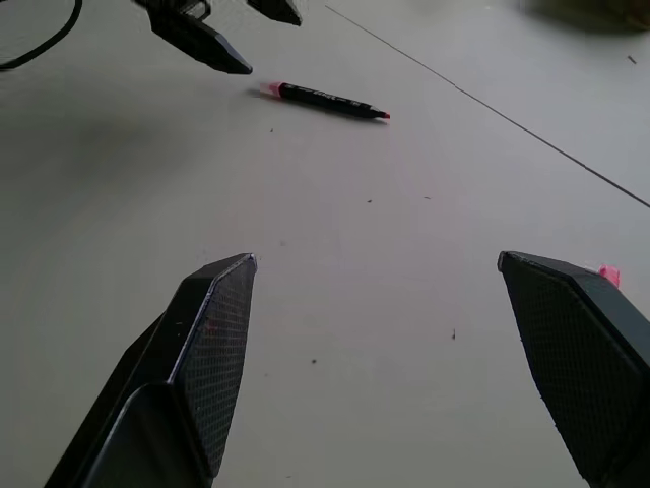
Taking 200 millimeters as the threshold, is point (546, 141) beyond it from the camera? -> yep
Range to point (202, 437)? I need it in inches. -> 2.5 inches from the camera.
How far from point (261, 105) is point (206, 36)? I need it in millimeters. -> Straight line: 74 millimeters.
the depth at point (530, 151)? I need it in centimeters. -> Somewhere near 30.7 centimeters.
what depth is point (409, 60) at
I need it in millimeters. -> Approximately 388 millimeters.
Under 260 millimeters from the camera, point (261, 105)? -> nope
